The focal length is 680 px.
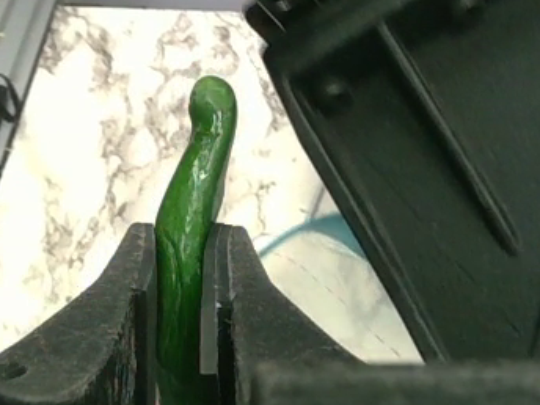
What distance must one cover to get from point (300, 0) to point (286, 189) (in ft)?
1.375

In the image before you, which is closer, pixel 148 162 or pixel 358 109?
pixel 358 109

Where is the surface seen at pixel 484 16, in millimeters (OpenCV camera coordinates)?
(41, -35, 130)

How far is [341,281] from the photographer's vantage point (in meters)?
0.494

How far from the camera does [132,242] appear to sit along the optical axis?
128mm

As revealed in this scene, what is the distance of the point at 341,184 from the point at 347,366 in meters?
0.098

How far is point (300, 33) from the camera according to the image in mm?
132

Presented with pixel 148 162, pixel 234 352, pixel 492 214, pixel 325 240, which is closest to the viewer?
pixel 234 352

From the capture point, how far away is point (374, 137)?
5.32 inches

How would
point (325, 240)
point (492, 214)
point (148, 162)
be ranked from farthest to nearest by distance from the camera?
1. point (148, 162)
2. point (325, 240)
3. point (492, 214)

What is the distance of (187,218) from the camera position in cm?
13.2

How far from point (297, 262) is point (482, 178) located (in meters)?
0.378

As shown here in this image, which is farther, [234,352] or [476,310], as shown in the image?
[476,310]

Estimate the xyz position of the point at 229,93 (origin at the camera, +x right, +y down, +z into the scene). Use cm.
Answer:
(-0.9, -2.3, 14.1)

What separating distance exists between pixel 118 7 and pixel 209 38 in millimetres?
150

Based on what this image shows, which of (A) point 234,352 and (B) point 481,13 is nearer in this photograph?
(A) point 234,352

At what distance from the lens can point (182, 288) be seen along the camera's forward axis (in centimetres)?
12.7

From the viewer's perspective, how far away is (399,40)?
131mm

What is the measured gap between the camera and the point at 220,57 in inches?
25.72

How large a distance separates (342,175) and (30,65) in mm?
558

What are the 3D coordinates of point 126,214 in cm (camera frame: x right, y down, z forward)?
(-11.1, 0.9, 51.8)

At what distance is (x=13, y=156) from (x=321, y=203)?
25.5cm

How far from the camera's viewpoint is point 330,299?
1.589 feet
